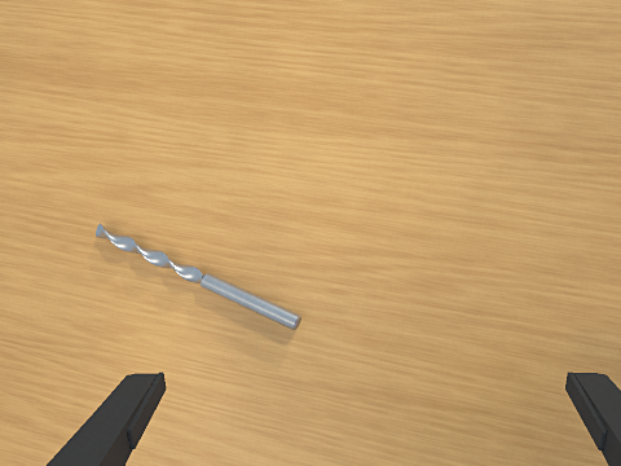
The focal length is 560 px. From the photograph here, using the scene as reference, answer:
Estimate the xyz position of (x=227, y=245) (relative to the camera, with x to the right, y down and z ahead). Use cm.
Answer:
(-2.5, 0.4, 17.0)

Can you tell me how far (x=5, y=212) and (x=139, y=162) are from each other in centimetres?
4.9

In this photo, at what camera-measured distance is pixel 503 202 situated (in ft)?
0.498

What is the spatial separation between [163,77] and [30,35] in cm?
5.3

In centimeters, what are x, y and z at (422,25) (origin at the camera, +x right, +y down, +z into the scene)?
(3.3, -6.2, 16.3)

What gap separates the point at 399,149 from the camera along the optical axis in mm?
161

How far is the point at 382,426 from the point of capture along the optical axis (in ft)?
0.502

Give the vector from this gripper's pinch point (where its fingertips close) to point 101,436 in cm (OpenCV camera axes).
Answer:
(-5.0, 0.5, -1.7)

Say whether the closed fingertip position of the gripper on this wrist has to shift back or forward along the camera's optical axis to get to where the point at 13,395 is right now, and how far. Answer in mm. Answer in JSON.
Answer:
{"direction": "forward", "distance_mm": 60}

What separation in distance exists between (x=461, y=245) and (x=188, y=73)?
0.101m

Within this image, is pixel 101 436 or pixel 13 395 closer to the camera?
pixel 101 436

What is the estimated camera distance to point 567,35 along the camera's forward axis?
6.01 inches

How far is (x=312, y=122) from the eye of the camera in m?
0.168

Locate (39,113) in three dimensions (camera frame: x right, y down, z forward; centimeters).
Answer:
(-9.0, -4.0, 19.1)

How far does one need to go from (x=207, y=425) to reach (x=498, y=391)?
84 mm

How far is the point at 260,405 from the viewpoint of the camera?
16.2 centimetres

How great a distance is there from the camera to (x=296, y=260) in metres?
0.164

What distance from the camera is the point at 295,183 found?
167 mm

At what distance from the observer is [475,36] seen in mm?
159

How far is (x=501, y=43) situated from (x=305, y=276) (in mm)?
88

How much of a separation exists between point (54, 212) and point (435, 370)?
0.129m
